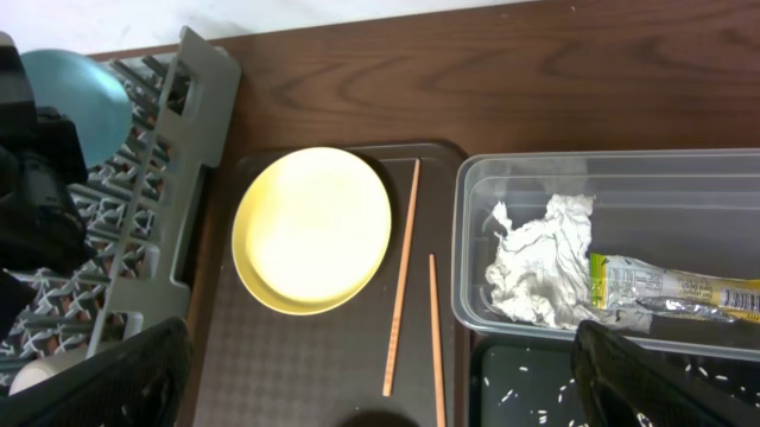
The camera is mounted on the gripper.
**Relative to where the hand is now, is the yellow plate near <312, 217> left or right?**
Left, no doubt.

**What forward advance puts the fingertips level with the yellow plate near <312, 217>?**
32.2 centimeters from the fingertips.

